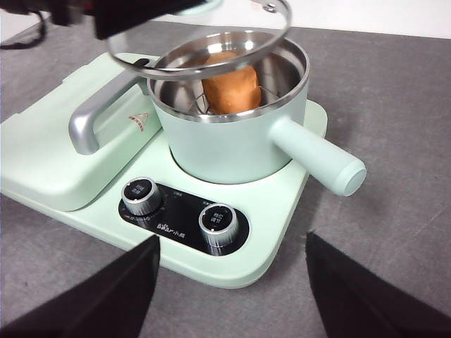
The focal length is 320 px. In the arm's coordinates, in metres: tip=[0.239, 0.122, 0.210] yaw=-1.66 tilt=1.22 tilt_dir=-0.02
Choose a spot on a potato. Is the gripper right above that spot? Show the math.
Potato: pixel (232, 91)
Where the gripper would land: below the picture
Error right in the picture: about -0.008 m
Error up in the picture: about 0.200 m
Picture right, in the arm's axes = (cos(yaw), sin(yaw)) = (cos(-1.66), sin(-1.66)) = (-0.089, -0.996)
Picture up, in the arm's axes = (-sin(yaw), cos(yaw)) = (0.996, -0.089)
Move = error right * picture right + error up * picture up = -0.008 * (-0.089, -0.996) + 0.200 * (0.996, -0.089) = (0.200, -0.010) m
Target = tip + move = (0.239, 0.122) + (0.200, -0.010) = (0.439, 0.112) m
Length of the move = sqrt(0.200^2 + (-0.010)^2) = 0.200 m
Lined up (within 0.02 m)? 0.200 >= 0.02, so no
